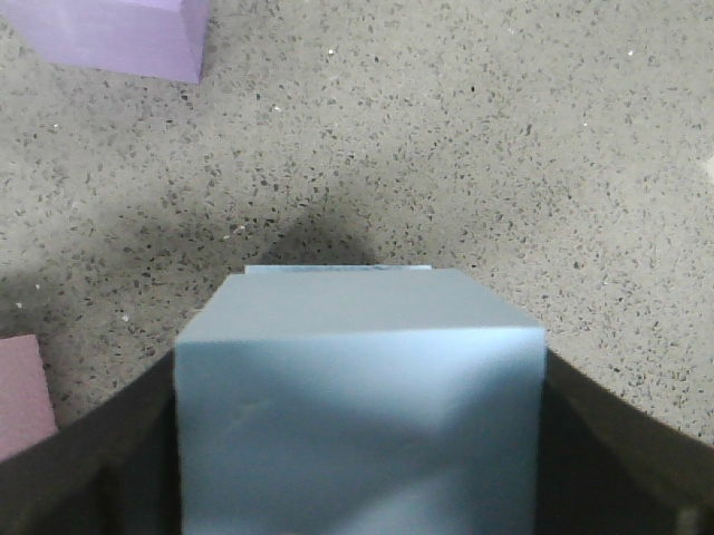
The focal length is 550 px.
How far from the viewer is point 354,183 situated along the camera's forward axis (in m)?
0.236

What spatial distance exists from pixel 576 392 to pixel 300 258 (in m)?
0.153

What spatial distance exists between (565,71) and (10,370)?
0.257 metres

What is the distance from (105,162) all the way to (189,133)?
3.4 centimetres

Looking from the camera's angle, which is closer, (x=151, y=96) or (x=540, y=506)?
(x=540, y=506)

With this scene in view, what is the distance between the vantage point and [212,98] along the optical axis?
0.228 metres

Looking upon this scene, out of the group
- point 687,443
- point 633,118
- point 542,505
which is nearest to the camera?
point 687,443

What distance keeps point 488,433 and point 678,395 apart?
0.687ft

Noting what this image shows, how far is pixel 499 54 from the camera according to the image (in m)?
0.256

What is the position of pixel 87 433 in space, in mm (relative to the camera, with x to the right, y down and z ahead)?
(-36, 26, 74)

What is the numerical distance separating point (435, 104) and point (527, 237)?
73 millimetres

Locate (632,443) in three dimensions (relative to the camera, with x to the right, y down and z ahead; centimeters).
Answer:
(3.7, 2.7, 7.4)

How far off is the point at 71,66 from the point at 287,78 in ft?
0.278

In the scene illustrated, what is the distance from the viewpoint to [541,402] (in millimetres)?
94

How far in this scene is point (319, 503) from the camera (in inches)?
3.60

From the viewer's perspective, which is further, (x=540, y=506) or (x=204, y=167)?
(x=204, y=167)

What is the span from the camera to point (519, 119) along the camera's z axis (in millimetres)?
254

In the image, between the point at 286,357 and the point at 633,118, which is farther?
the point at 633,118

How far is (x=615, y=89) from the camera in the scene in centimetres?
26.5

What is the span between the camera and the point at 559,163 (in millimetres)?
256

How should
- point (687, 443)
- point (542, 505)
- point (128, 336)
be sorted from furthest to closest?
point (128, 336)
point (542, 505)
point (687, 443)

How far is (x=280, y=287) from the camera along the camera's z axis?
0.123 meters

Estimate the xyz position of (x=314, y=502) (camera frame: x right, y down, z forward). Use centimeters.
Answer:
(-0.7, 4.3, 9.1)
